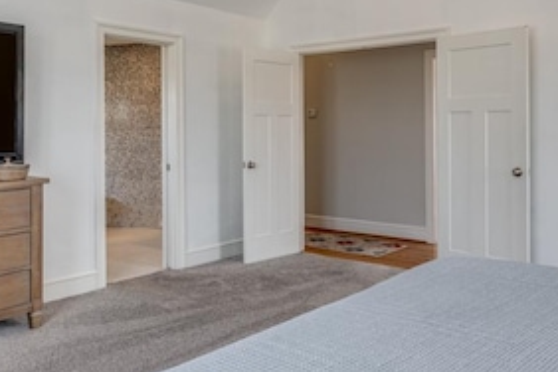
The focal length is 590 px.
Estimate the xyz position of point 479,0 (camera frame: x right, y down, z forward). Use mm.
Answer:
(1511, -1407, 4374)

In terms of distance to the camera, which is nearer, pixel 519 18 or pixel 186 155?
pixel 519 18

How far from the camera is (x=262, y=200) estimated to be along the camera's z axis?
534 centimetres

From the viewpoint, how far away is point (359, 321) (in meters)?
1.62

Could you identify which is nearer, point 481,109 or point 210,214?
point 481,109

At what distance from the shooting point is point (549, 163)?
418 centimetres

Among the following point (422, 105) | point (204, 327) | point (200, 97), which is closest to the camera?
point (204, 327)

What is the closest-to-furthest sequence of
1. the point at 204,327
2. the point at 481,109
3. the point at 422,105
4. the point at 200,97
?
the point at 204,327 < the point at 481,109 < the point at 200,97 < the point at 422,105

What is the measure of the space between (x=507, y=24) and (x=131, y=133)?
4617mm

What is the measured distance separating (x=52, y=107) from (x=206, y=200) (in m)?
1.71

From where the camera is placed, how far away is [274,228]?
550 cm

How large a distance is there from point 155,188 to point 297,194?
2187 millimetres

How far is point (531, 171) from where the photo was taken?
13.7ft

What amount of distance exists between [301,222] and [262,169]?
32.3 inches

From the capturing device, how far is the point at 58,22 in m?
4.08

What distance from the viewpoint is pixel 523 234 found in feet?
13.8

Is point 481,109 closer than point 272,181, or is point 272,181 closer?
point 481,109

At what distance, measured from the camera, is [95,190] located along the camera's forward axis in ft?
14.5

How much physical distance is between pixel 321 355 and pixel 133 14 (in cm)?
387

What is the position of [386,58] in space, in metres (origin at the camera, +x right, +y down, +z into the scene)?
(1.25, -1.50, 6.77)

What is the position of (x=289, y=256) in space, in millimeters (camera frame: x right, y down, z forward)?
(93, 639, 5631)

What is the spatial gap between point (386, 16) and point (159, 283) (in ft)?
9.38

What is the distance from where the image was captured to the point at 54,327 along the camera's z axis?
11.9 ft
